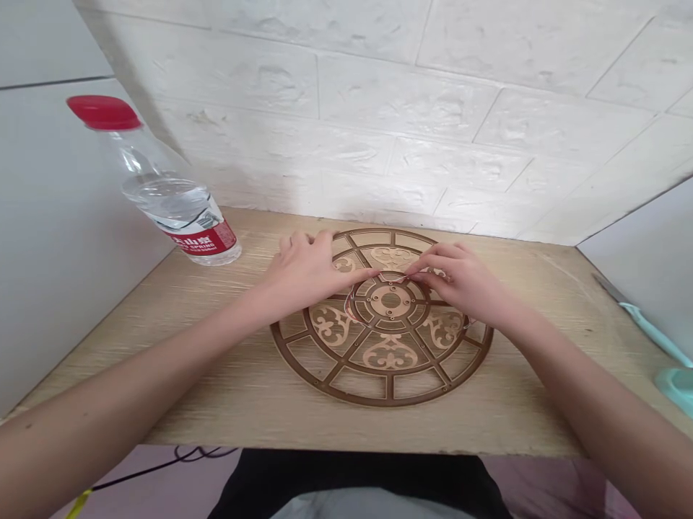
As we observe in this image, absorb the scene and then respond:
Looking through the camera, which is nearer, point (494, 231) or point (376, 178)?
point (376, 178)

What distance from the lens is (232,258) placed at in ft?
1.153

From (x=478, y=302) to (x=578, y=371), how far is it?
10.4 cm

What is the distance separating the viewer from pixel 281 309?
0.196 metres

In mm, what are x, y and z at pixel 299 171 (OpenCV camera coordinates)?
(-70, -181, 366)

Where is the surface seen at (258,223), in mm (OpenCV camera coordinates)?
(-153, -87, 431)

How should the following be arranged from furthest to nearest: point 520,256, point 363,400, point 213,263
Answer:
1. point 520,256
2. point 213,263
3. point 363,400

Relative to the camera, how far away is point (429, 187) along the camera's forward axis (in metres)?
0.359

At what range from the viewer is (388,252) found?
0.294m

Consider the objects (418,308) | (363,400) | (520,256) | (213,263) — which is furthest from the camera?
(520,256)

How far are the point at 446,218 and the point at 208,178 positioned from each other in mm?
425

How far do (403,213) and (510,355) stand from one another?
33.0 centimetres

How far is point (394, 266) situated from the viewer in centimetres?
28.6

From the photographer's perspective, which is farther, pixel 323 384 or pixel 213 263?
pixel 213 263

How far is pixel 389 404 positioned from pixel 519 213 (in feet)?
1.426

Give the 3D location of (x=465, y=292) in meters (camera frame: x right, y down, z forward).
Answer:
(0.115, 0.042, 0.207)

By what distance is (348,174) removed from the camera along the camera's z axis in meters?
0.359

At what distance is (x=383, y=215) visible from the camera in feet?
1.399

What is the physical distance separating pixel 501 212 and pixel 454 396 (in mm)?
382

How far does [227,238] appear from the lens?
1.025 feet

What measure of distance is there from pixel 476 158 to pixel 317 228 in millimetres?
285

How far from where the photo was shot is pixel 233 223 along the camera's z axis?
16.66 inches

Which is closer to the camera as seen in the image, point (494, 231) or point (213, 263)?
point (213, 263)
